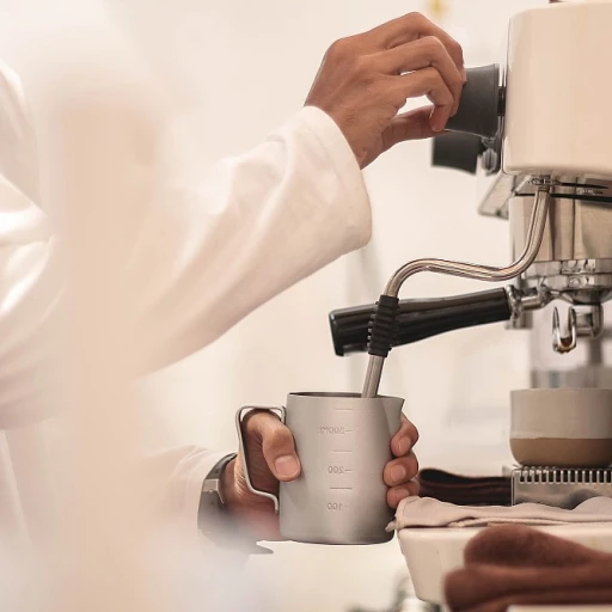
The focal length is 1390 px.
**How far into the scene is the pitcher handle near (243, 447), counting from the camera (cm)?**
90.6

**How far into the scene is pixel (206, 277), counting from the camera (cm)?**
79.5

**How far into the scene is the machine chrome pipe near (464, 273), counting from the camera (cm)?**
85.4

